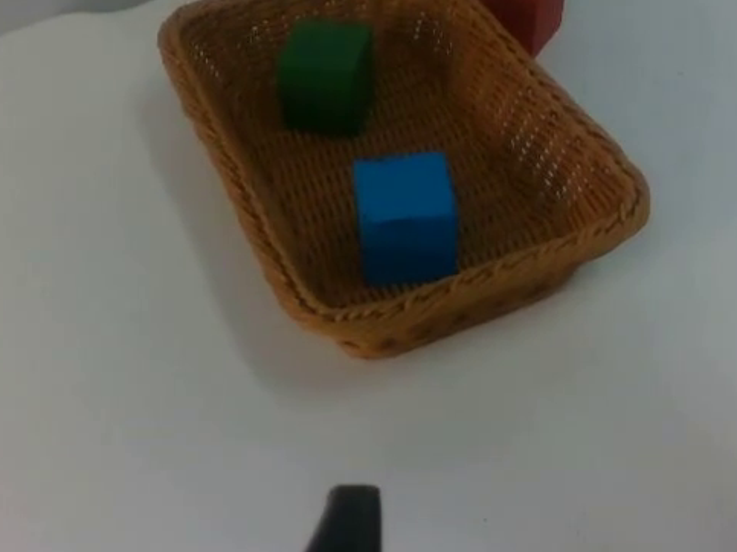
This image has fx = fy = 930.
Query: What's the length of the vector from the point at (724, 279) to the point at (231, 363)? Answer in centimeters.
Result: 27.2 centimeters
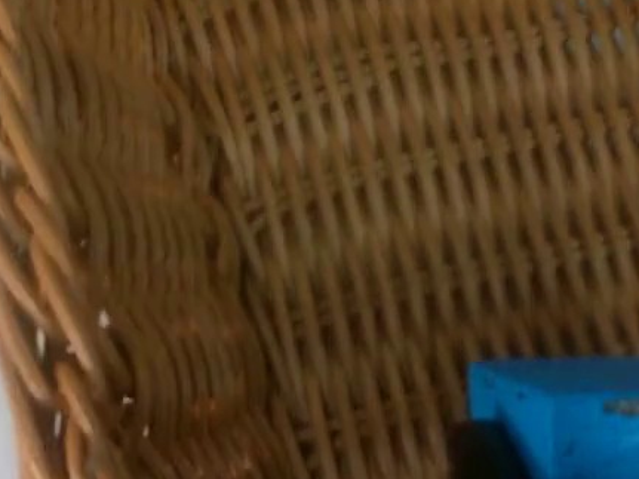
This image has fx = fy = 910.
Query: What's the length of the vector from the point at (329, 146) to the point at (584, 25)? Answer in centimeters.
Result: 6.3 centimeters
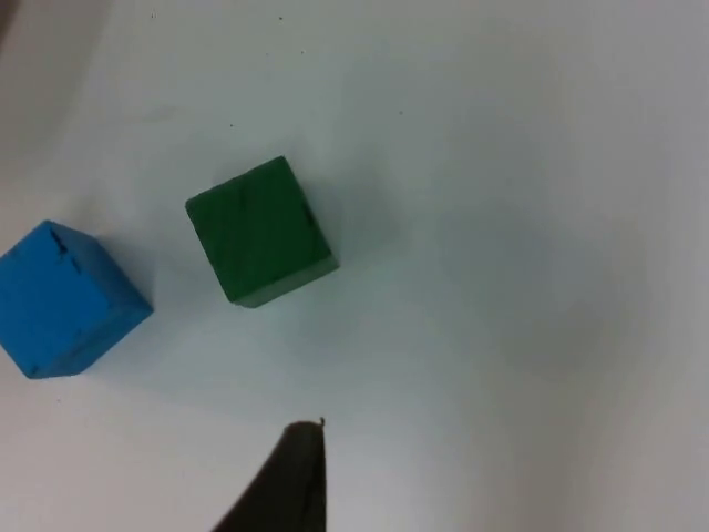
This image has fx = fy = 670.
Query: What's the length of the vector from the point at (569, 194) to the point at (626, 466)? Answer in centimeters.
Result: 13.2 centimeters
